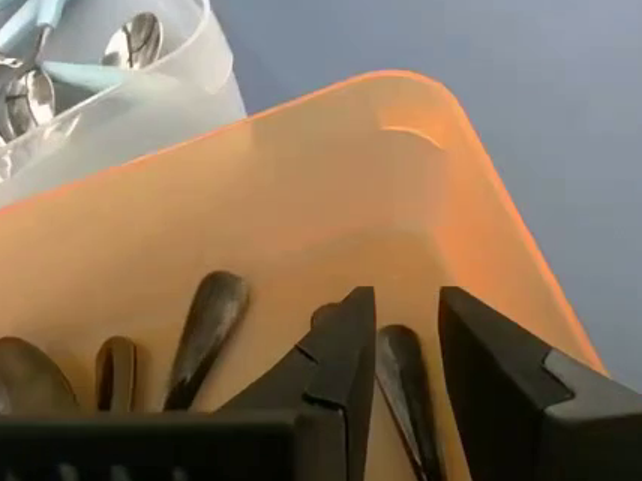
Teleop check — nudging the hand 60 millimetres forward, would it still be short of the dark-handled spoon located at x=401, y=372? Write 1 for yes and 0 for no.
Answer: 0
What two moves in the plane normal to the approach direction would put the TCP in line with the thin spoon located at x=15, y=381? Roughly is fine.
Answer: Left: 112 millimetres, then down: 32 millimetres.
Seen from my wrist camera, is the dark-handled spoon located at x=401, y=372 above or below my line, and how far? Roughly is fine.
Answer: Down: 33 millimetres.
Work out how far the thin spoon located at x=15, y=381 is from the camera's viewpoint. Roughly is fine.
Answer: Around 136 millimetres.
